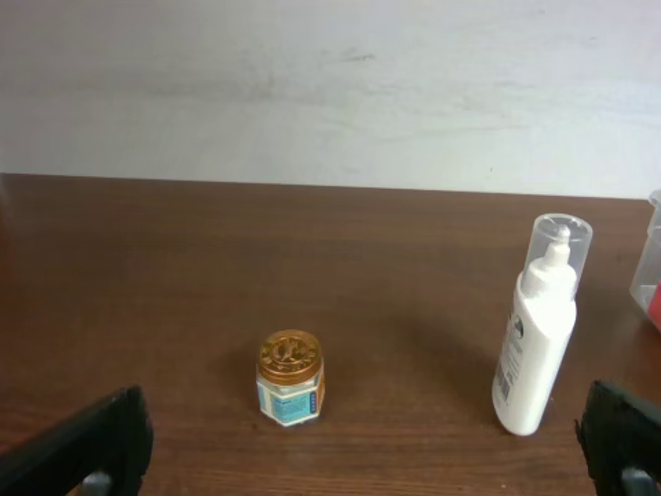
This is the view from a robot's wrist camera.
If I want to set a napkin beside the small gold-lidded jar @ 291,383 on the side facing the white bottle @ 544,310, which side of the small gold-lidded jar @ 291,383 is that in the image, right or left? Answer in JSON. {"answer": "right"}
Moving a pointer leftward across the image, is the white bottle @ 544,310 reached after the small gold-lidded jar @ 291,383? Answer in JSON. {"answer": "no"}
